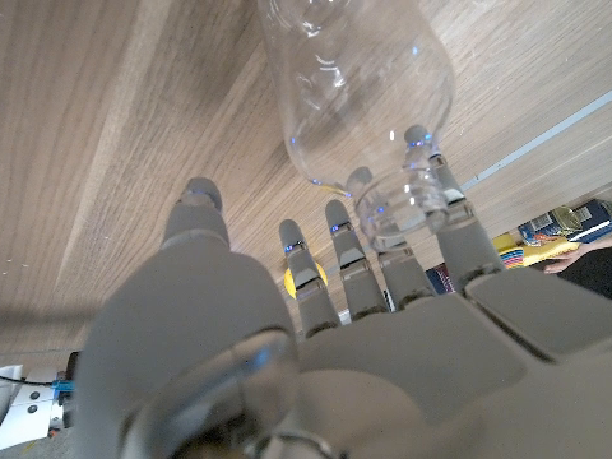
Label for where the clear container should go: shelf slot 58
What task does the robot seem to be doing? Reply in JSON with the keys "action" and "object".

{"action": "reaching for or grasping", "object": "clear transparent container"}

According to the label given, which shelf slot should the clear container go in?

The clear container should go in shelf slot 58.

Depth to point 96,106, please. In inches, please.

7.0 inches.

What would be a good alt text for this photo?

A grey robotic hand with its fingers by a clear container over a wood-grain surface.

If you measured straight from point 15,247 to the wooden table at 55,140 with a ruler, what would you get? In inches, please.

5.9 inches.

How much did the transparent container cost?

The photo doesn't show what the container cost, so I can't tell.

Say the depth of the wooden table at 55,140. In inches, please.

7.5 inches.

